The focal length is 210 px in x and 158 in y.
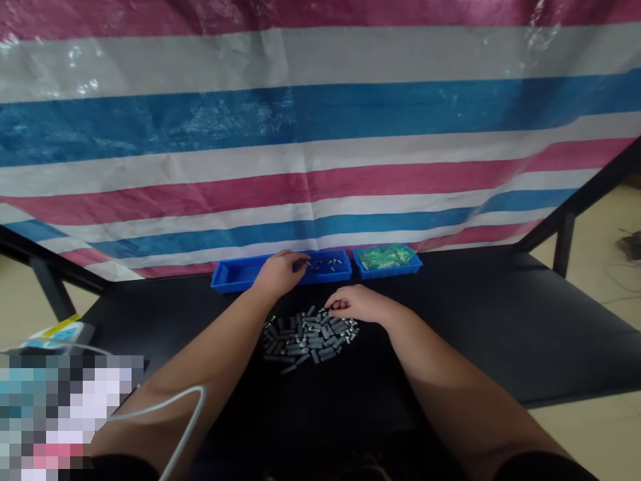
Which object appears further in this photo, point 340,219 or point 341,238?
point 341,238

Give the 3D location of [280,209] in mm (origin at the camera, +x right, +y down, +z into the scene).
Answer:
(-75, -79, 403)

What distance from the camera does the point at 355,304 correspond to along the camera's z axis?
376 millimetres

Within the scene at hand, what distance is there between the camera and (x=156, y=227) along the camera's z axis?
15.88 inches

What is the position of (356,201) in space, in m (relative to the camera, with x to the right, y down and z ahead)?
(0.071, -0.103, 0.407)

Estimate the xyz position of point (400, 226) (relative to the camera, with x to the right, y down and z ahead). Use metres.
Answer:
(0.185, -0.043, 0.471)

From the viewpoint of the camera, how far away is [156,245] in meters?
0.455

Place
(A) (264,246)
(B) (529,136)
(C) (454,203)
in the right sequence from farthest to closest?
(A) (264,246) > (C) (454,203) > (B) (529,136)

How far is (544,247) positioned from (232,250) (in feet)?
2.589

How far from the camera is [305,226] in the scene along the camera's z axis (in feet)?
1.495

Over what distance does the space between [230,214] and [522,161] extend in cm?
56.5

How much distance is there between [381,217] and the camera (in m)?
0.448

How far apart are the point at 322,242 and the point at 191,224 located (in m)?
0.275

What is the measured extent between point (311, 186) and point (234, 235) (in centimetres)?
22.2

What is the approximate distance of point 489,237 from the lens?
0.598 metres

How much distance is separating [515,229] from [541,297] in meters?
0.277

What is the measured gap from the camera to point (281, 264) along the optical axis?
0.386 m

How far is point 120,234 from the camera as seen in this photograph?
409mm

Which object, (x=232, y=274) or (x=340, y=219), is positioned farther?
(x=232, y=274)

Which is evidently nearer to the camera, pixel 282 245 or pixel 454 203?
pixel 454 203

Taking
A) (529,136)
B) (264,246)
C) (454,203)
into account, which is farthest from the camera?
(264,246)

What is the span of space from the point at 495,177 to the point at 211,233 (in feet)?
1.897

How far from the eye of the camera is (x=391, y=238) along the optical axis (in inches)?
20.28
